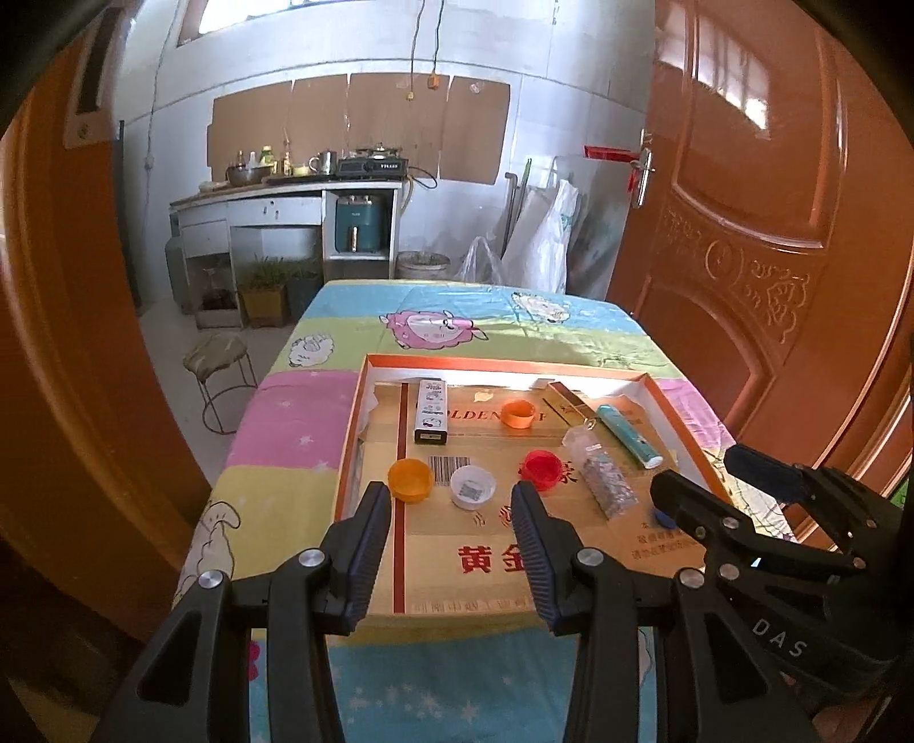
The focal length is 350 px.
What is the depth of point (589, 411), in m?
0.302
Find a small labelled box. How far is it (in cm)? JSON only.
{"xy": [433, 390], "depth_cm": 31.0}
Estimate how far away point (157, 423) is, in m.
0.159
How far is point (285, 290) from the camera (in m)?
1.569
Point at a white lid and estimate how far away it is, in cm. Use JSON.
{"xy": [471, 483], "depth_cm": 23.2}
